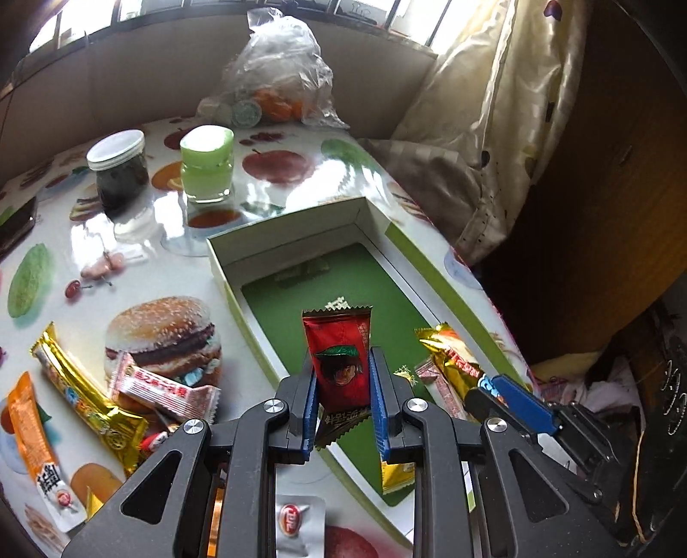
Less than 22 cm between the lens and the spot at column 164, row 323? Yes.
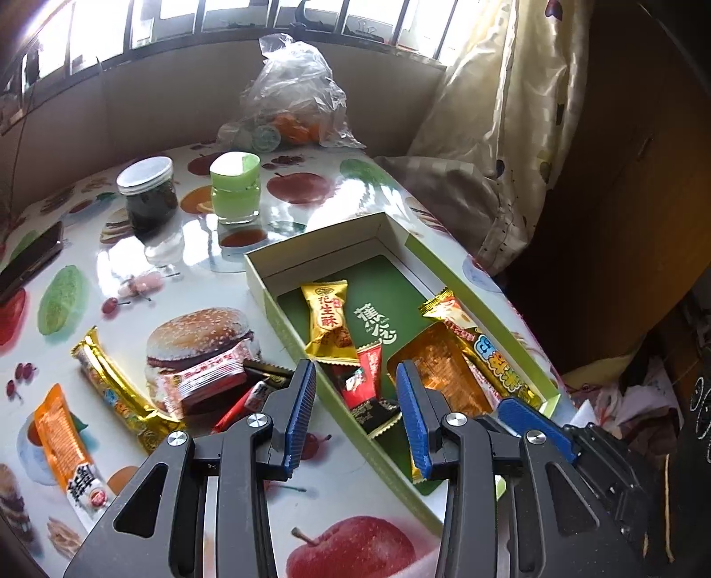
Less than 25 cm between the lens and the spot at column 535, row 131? No.
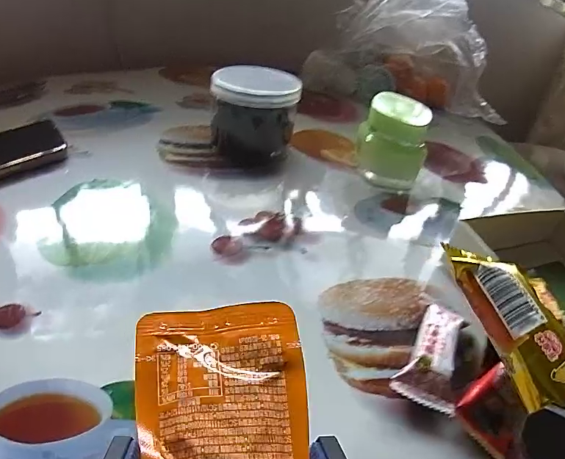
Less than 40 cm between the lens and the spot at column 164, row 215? Yes.
